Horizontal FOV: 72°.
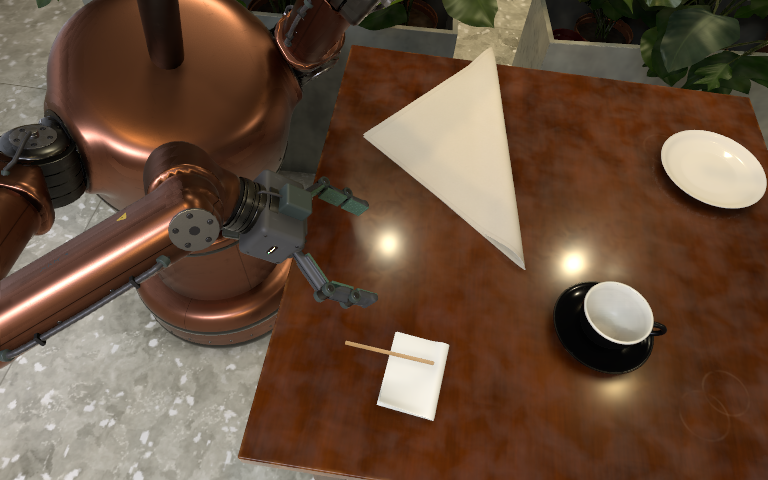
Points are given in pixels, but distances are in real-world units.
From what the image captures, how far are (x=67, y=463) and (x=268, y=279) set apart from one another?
703 millimetres

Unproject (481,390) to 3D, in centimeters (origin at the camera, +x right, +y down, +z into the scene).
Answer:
(14.5, 22.4, 78.4)

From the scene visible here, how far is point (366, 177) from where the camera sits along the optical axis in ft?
3.262

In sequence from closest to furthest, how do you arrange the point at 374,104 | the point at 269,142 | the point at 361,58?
the point at 269,142 → the point at 374,104 → the point at 361,58

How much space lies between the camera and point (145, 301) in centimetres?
146.7

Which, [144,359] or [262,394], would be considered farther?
[144,359]

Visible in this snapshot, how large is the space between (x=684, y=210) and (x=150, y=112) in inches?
37.36

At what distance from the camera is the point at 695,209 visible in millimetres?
991

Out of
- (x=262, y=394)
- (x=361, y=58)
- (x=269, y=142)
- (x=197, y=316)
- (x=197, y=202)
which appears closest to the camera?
(x=197, y=202)

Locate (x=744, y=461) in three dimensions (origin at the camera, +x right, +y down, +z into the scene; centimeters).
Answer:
(51.2, 31.4, 74.7)

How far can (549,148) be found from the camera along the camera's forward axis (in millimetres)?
1058

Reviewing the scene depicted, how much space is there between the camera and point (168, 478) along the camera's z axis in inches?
54.25

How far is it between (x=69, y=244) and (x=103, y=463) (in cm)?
114.8

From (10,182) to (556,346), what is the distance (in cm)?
81.8

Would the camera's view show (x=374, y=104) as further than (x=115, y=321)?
No

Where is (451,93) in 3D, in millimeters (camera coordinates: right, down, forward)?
(145, -314, 1130)

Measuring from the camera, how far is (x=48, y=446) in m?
1.405

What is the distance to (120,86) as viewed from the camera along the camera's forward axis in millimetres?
796

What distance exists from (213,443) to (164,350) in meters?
0.322

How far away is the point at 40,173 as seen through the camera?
2.419 feet

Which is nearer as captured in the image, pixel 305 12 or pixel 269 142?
pixel 305 12

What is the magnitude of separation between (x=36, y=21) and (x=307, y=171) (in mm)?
1516

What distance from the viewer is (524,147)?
105.6 cm
